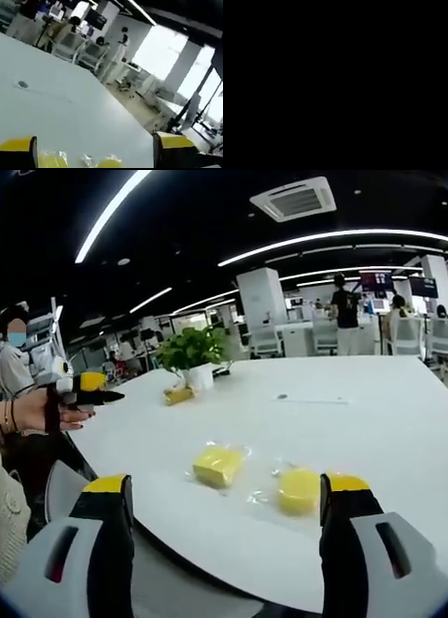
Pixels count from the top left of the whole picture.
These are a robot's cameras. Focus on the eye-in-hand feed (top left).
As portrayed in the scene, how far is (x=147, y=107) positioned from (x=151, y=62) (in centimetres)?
167.7

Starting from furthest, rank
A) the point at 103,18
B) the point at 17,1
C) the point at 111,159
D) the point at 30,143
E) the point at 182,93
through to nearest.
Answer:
the point at 182,93 > the point at 103,18 > the point at 17,1 > the point at 111,159 > the point at 30,143

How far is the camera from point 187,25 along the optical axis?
4.244 m

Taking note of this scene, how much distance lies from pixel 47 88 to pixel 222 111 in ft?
15.407

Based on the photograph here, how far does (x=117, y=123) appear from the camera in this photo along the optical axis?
82.5cm

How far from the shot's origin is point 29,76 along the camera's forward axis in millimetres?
675

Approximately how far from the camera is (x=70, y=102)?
71.5cm

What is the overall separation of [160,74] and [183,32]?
1.701 metres

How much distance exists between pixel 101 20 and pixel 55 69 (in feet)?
10.801

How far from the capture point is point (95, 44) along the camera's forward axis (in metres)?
3.344

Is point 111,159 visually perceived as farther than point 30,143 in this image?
Yes

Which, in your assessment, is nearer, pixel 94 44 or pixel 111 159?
pixel 111 159

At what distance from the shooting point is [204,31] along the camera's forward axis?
12.273 feet

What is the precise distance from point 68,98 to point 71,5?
3.238 m

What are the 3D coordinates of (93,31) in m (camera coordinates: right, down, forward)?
(-0.465, -1.351, 4.083)

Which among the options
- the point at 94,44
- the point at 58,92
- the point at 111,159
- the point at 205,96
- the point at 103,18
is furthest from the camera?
the point at 205,96

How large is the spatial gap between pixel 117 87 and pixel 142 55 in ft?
5.563

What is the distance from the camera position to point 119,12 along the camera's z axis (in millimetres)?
6818

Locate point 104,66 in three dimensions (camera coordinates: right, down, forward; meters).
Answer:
(-0.182, -0.431, 4.048)

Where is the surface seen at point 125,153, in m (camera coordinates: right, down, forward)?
(0.060, 0.275, 0.607)

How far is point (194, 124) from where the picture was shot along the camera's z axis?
177.3 centimetres

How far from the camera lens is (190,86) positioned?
4.685 m

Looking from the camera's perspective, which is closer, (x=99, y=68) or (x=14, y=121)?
(x=14, y=121)
